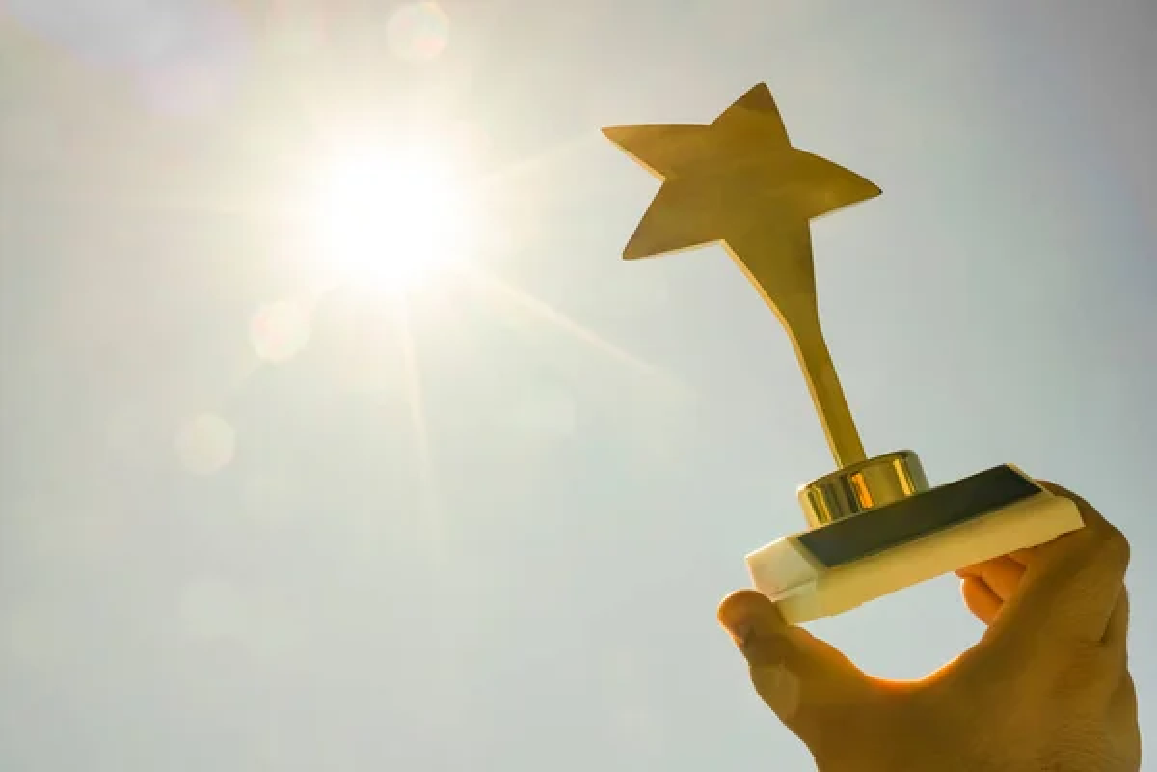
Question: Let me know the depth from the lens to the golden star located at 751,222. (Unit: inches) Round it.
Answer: 14 in

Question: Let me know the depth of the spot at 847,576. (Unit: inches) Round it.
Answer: 11 in

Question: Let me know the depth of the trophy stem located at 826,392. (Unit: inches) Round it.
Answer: 13 in

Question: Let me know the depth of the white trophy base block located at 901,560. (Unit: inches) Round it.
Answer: 11 in

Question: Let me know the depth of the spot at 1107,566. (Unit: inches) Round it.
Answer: 11 in

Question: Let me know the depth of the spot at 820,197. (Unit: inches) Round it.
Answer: 14 in

